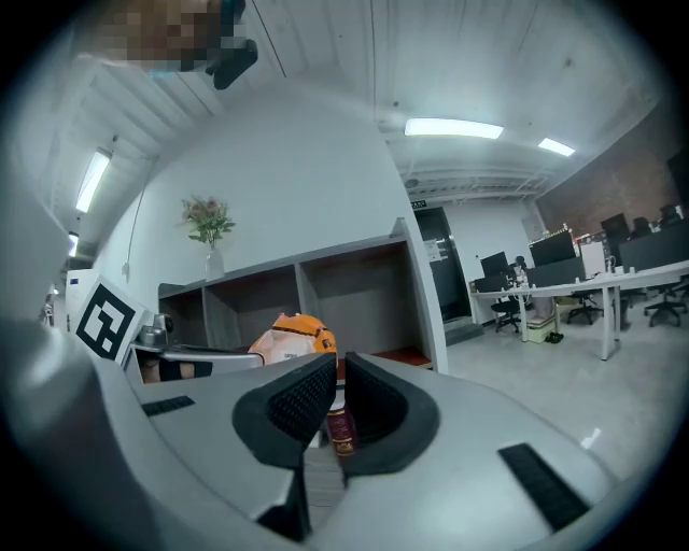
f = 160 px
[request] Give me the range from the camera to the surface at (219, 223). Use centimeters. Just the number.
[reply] 45.4
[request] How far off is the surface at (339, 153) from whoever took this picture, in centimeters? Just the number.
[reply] 54.9
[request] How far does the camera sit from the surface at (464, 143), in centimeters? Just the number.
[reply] 159.8
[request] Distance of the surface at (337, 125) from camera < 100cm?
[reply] Yes
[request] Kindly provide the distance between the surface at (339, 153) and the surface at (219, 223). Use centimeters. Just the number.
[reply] 51.0
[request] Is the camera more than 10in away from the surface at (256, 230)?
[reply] Yes
